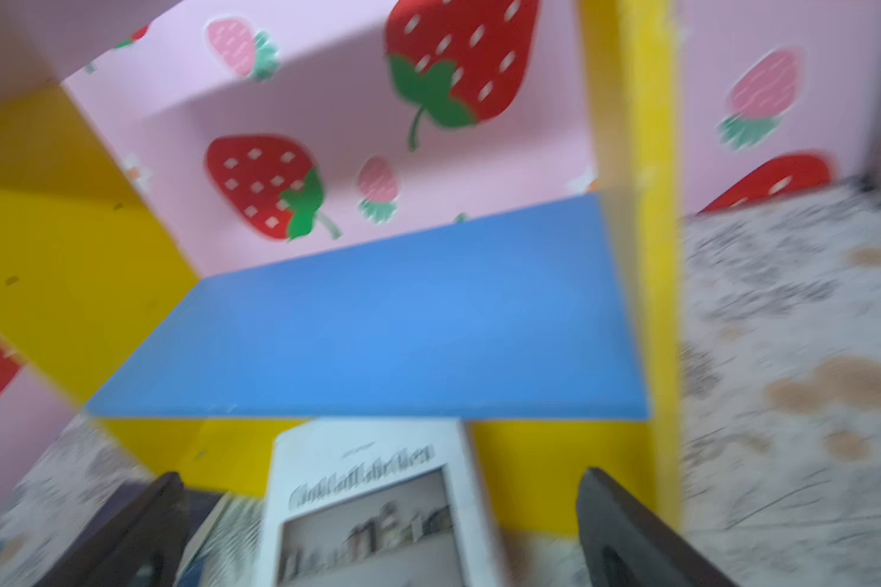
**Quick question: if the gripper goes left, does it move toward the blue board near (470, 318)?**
Nope.

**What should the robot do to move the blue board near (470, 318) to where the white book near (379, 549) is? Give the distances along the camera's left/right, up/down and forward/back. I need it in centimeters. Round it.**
Left 6 centimeters, down 15 centimeters, forward 0 centimeters.

